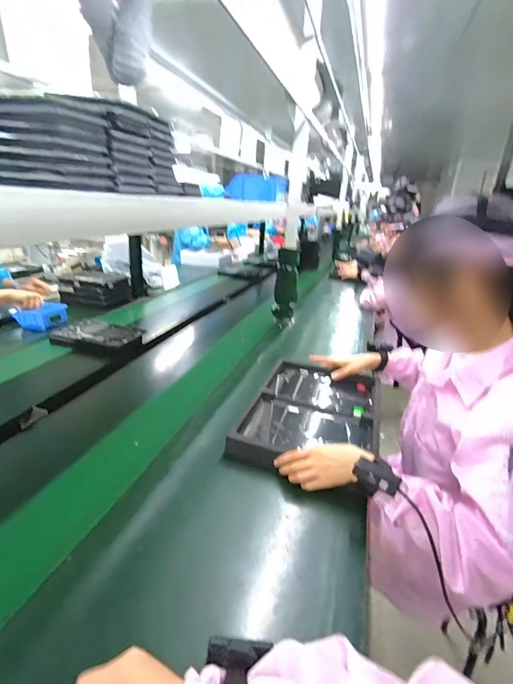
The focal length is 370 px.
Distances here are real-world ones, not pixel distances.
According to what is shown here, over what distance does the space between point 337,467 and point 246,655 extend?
1.000 feet

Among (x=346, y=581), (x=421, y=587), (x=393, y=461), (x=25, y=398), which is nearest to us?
(x=346, y=581)

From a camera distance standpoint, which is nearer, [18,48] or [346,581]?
[346,581]

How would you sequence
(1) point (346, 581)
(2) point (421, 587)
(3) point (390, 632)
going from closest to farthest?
(1) point (346, 581)
(2) point (421, 587)
(3) point (390, 632)

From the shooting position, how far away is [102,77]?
1.062 meters

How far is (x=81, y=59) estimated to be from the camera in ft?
3.330

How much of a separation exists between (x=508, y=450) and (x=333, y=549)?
0.952 feet

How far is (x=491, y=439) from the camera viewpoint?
537 mm

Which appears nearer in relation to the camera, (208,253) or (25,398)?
(25,398)

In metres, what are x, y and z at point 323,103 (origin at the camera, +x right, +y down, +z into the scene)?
(0.390, -1.399, 2.149)

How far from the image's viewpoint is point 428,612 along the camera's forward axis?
2.361ft

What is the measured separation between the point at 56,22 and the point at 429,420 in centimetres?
132.5

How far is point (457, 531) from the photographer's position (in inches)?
19.94

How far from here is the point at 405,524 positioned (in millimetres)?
557

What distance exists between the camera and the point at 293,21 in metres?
1.279

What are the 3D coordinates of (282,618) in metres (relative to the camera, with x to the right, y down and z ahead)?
(0.034, 0.359, 0.476)

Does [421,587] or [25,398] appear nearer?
[421,587]

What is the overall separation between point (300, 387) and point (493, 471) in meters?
0.488

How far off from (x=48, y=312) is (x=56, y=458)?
591mm

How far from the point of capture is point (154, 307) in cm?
175.4

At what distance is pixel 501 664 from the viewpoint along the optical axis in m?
0.952

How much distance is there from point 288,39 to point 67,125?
5.019 ft

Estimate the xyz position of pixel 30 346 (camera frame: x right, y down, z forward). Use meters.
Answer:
(-0.693, 0.013, 1.125)
